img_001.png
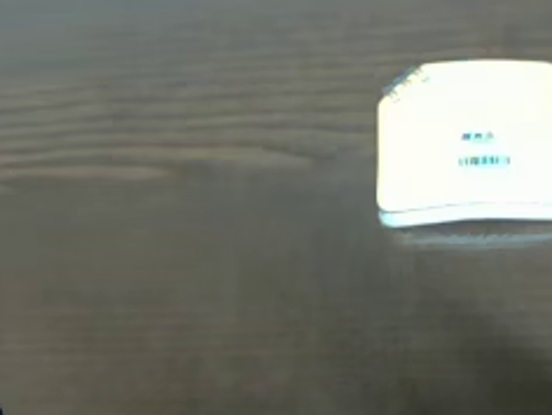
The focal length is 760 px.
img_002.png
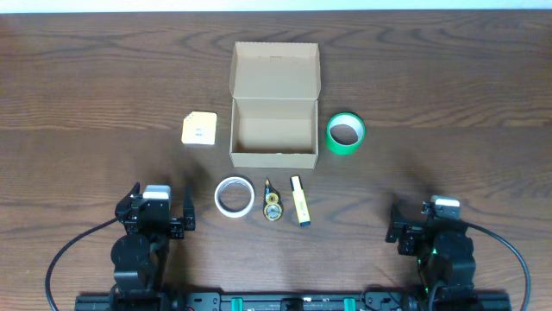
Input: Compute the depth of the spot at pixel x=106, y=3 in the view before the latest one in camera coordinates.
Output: 44.3 cm
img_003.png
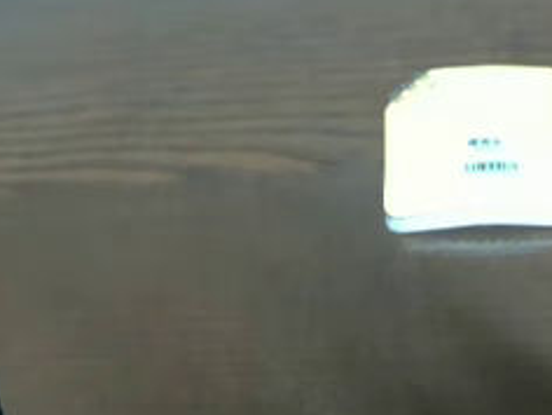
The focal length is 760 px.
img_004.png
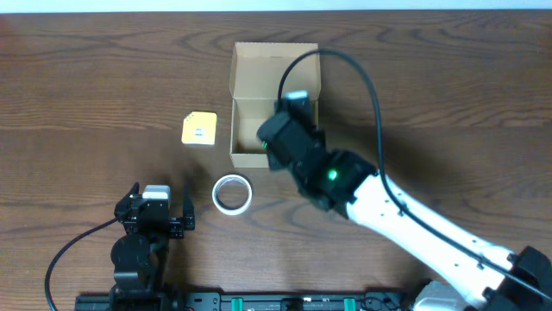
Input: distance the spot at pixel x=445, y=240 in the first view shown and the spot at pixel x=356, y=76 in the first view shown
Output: 10.7 cm
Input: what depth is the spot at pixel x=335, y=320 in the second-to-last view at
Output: 27.4 cm
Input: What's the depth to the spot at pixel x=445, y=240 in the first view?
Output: 28.6 cm
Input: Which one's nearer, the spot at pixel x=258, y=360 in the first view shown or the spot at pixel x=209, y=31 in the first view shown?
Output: the spot at pixel x=258, y=360 in the first view shown
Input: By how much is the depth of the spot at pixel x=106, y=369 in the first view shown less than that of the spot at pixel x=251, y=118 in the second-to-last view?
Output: 7.8 cm
